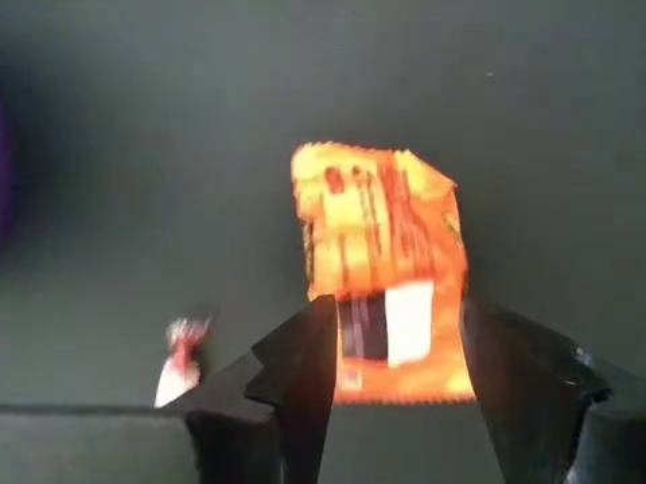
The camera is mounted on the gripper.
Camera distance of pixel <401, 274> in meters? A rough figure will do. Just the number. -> 0.13
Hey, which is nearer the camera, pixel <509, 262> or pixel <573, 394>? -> pixel <573, 394>
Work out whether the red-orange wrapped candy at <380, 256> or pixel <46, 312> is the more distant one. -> pixel <46, 312>
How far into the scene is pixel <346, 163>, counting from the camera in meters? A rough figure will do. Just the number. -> 0.13
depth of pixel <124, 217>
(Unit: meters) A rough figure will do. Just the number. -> 0.15
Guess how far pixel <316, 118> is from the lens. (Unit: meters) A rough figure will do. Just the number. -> 0.14
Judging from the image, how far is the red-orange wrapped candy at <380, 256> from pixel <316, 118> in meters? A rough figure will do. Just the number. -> 0.05
